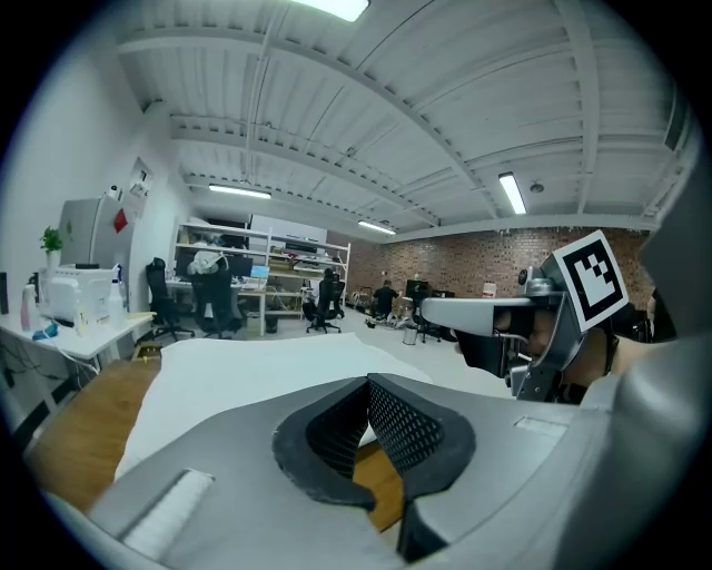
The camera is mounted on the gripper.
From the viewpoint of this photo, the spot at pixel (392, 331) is 3.72 meters away.
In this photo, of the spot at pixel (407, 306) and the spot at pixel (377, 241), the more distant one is the spot at pixel (377, 241).
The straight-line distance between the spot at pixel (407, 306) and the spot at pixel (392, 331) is 1.02 meters.
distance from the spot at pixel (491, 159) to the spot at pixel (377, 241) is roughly 4.08 meters
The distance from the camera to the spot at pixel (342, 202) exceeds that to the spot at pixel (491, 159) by 2.14 meters.
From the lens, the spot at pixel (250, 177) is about 2.59 meters away.
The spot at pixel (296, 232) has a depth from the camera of 5.62 meters.
